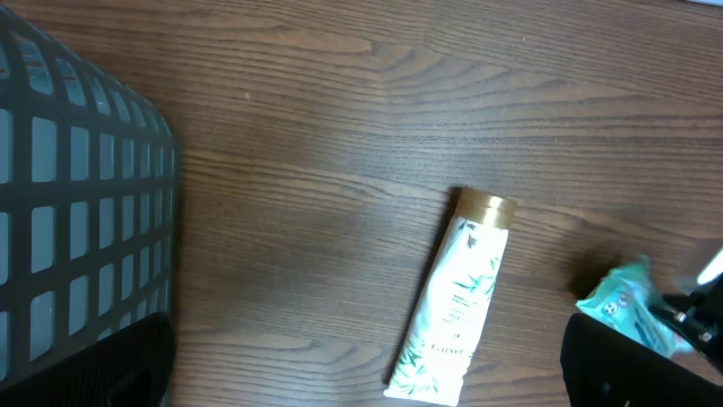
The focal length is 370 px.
- Measure the sideways offset of the mint-green packet from the jaws.
- 209 millimeters right
- How much more must the gripper move forward for its fingers to be level with the mint-green packet?
- around 163 millimeters
